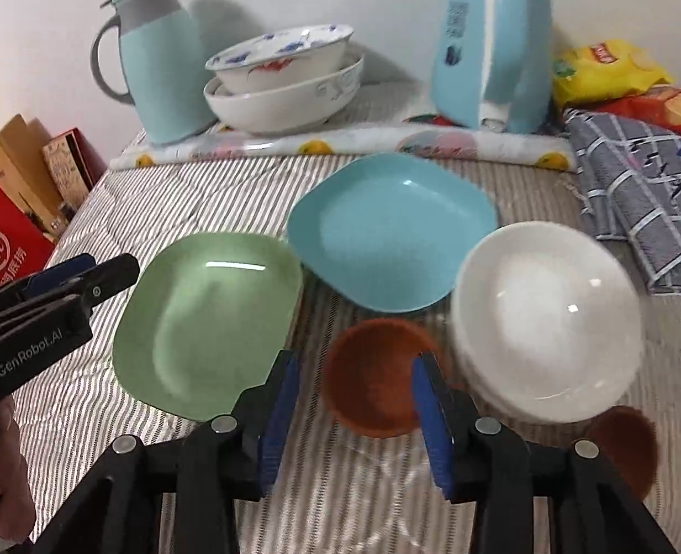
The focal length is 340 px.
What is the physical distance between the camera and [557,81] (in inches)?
11.61

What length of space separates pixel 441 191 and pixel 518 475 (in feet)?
0.823

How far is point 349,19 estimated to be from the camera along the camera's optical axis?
0.373 meters

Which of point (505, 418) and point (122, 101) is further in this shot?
point (122, 101)

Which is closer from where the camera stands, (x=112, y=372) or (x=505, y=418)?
(x=505, y=418)

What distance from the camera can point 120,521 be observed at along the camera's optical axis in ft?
0.134

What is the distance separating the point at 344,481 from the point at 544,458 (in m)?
0.149

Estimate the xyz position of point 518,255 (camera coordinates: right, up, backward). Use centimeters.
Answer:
(11.3, 1.3, -19.4)

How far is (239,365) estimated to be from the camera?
22.3 cm

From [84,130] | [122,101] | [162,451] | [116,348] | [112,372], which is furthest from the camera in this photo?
[84,130]

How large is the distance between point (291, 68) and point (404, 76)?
217 millimetres

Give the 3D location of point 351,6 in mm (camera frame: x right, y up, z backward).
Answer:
(10, 369, -356)

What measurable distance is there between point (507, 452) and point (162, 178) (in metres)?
0.449

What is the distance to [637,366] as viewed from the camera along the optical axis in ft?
0.416

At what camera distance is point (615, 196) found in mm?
212

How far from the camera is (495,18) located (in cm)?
19.2

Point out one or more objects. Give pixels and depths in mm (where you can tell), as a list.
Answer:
- white bowl (543, 318): 197 mm
- blue square plate (387, 229): 273 mm
- small brown bowl (373, 380): 205 mm
- green square plate (206, 318): 248 mm
- checked cloth (669, 208)

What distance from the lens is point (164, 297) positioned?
0.258m
